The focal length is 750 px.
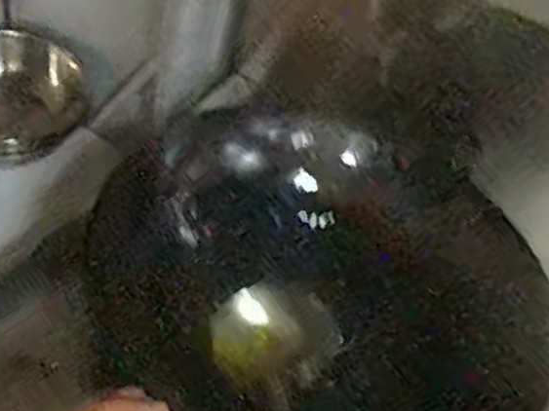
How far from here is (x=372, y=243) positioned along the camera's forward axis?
773mm

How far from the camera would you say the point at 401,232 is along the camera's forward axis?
771mm

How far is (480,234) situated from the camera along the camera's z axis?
2.506 ft

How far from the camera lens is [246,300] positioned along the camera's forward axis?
739 millimetres

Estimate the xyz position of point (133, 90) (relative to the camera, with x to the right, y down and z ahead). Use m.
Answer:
(-0.204, -0.166, 1.047)

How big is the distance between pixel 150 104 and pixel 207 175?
0.333m

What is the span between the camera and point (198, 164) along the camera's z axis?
753 millimetres

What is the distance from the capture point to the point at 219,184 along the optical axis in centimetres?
76.3

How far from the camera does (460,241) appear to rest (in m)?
0.766

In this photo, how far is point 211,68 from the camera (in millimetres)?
1037

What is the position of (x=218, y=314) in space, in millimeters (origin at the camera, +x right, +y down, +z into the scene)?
(-57, 106, 736)

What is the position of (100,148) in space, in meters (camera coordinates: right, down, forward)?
(-0.250, -0.083, 1.043)

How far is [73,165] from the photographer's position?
1.038 meters
